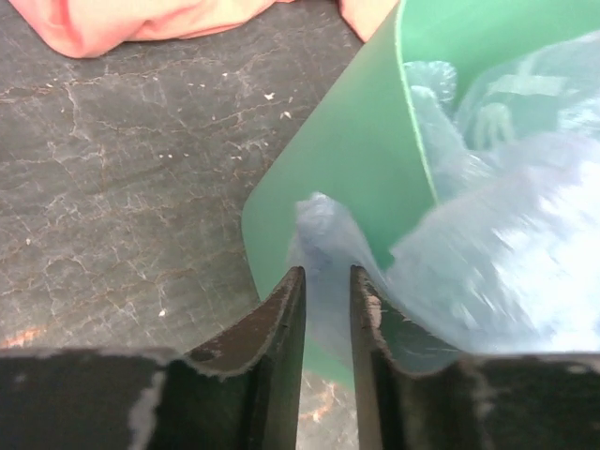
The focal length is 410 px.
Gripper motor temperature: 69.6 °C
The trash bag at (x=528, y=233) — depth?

10.4cm

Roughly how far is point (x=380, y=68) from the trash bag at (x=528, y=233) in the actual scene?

7.4cm

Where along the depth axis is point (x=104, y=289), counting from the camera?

31.6cm

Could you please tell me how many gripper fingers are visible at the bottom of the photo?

Two fingers.

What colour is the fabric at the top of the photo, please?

The fabric is a salmon-pink or coral colour.

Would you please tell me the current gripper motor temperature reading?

69.6 °C

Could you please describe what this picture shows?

A gripper is reaching toward translucent plastic hanging over the edge of a green bin, with a dark, cracked surface and some salmon-coloured fabric behind it.

